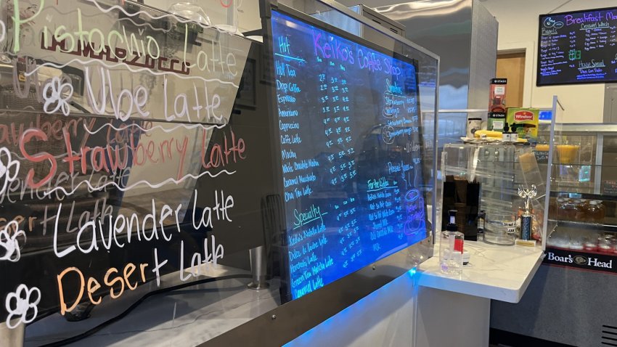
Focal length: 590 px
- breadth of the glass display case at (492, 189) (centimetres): 53
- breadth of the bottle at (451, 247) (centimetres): 8
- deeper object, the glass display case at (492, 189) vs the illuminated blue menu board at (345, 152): glass display case
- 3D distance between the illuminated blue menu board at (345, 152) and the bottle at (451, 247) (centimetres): 69
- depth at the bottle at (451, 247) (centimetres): 202
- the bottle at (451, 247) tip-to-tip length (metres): 0.22
